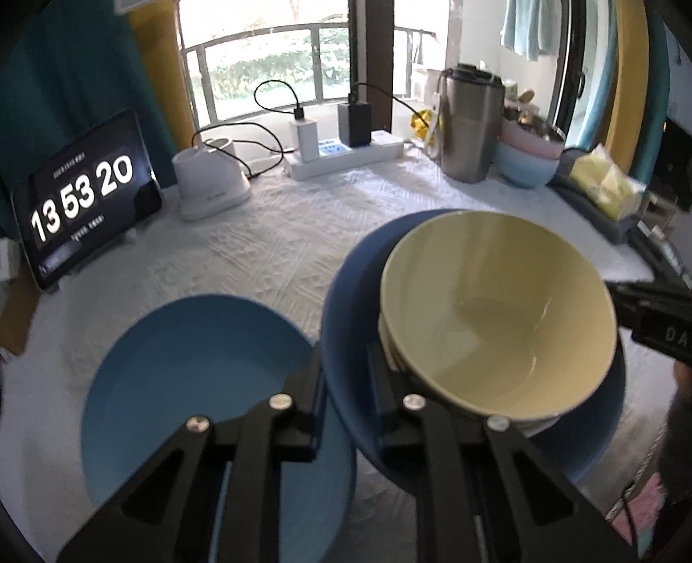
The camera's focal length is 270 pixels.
Q1. Quick one: the spot at pixel x=517, y=366 nearer the lens than the spot at pixel x=520, y=211?
A1. Yes.

Q2. Estimate the distance between the camera and the spot at pixel x=224, y=296. No need to be exact. Spell it out.
A2. Sixteen centimetres.

Q3. Can you tell how far the spot at pixel x=135, y=359 is from the camera? No need to be exact. Spell it out.
A3. Fifteen centimetres.

Q4. The spot at pixel x=135, y=369 or the spot at pixel x=122, y=251: which one is farther away from the camera?
A4. The spot at pixel x=122, y=251.

Q5. Guess how far the spot at pixel x=419, y=255 is from the lens. No need to be exact. Spell it out.
A5. Fourteen centimetres.

